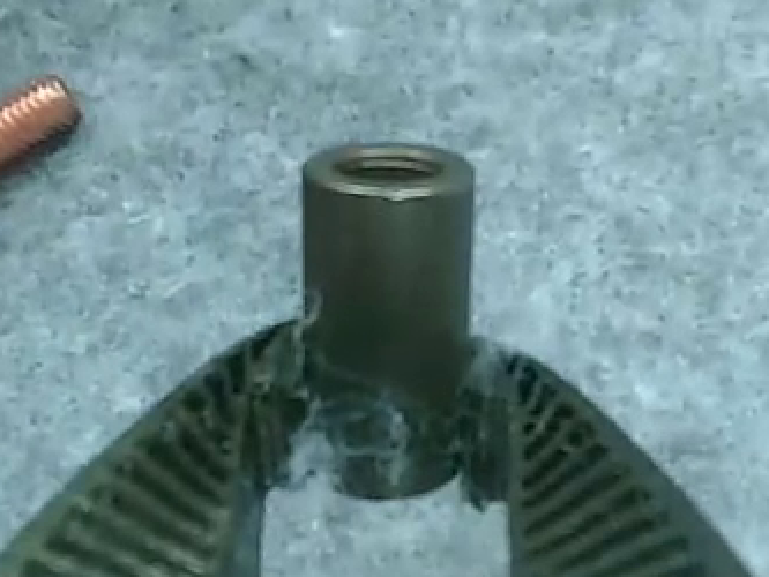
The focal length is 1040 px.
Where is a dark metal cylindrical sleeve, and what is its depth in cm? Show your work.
Location: (389, 208)
Edge pixels: (389, 146), (389, 497)
Size in pixels = 497 - 146 = 351 px
Physical size: about 3.8 cm
Depth = focal length * physical size / size in pixels = 1040 * 3.8 / 351 = 11.3 cm
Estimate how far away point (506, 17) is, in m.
0.160
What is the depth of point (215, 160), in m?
0.166
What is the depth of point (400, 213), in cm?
10.6
